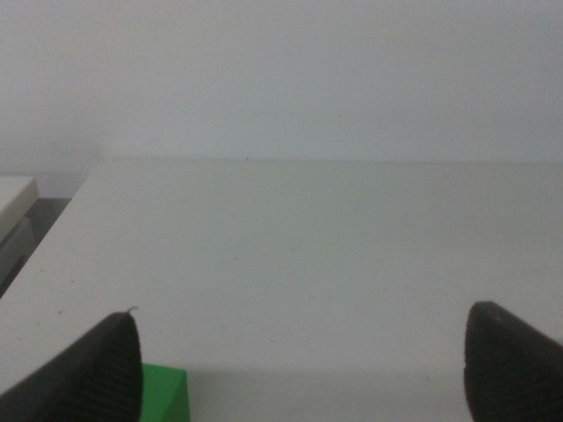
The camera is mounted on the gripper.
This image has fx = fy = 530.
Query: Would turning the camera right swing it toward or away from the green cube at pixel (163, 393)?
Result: Away from
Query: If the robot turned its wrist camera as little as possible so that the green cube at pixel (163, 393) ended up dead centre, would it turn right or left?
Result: Left
